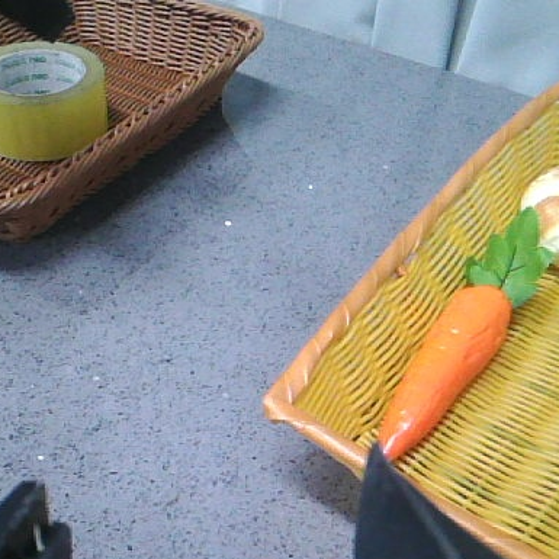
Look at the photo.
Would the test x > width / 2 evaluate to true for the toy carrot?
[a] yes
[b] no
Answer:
[a] yes
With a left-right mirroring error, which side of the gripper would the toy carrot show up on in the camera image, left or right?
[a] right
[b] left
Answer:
[b] left
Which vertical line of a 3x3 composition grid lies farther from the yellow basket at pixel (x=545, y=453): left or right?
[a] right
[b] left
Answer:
[b] left
